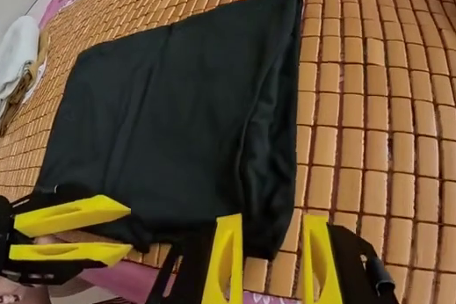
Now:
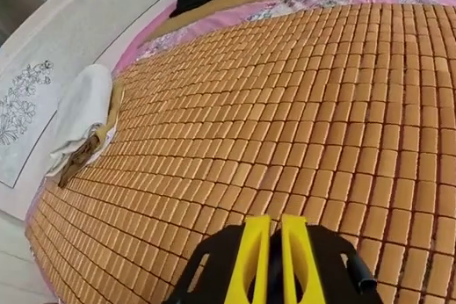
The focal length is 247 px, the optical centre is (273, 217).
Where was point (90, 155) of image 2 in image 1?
[24, 93]
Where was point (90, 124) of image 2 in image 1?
[23, 62]
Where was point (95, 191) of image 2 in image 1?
[32, 116]
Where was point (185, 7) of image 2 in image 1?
out of view
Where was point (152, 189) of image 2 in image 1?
hidden
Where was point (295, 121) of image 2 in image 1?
out of view
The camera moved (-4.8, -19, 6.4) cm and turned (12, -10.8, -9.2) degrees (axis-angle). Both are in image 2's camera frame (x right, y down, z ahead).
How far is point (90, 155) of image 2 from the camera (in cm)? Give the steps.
Match in image 1: (24, 93)
Lens distortion: too large to triangulate
Depth by eye ≈ 61.8 cm
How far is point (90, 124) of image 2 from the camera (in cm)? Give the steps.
Match in image 1: (23, 62)
Lens distortion: too large to triangulate
Depth by eye ≈ 56.8 cm
